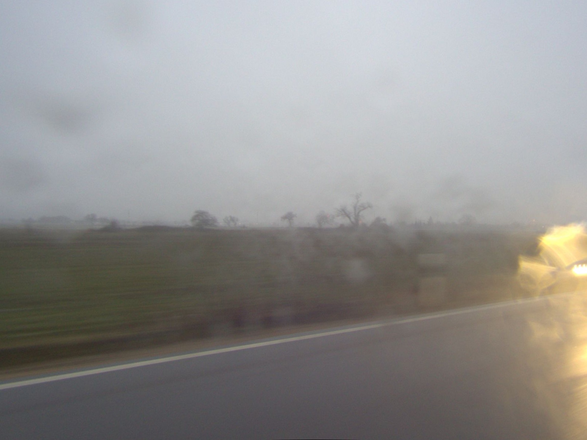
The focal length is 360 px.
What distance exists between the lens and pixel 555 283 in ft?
33.3

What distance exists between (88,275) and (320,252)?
18768 millimetres

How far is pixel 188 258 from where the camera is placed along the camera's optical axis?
25.3 m

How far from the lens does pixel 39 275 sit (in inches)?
647

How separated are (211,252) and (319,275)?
556 inches

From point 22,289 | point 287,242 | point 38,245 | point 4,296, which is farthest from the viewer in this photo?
point 287,242

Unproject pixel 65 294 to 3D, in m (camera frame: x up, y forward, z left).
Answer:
(-2.43, 12.83, 7.72)

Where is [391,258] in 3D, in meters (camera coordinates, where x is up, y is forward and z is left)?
(-2.64, 25.20, -6.98)

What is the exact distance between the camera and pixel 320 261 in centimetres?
2292

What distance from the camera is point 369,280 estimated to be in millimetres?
15059

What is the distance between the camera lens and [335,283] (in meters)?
14.8

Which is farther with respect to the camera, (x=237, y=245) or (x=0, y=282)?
(x=237, y=245)

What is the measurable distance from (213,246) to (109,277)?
21.0 meters

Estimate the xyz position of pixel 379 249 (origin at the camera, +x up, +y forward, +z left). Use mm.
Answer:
(-2767, 34927, -8461)

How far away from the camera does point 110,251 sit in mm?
30122

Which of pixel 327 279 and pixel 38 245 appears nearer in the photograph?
pixel 327 279

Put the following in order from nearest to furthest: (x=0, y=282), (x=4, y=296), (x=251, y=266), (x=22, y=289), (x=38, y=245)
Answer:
(x=4, y=296) < (x=22, y=289) < (x=0, y=282) < (x=251, y=266) < (x=38, y=245)

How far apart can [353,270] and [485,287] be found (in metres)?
10.4

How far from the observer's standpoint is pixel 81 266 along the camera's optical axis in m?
20.1

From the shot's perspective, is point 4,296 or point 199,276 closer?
point 4,296

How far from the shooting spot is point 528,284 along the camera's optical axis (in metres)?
9.68

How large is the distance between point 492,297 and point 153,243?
127ft

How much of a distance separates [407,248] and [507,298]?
30.3 m
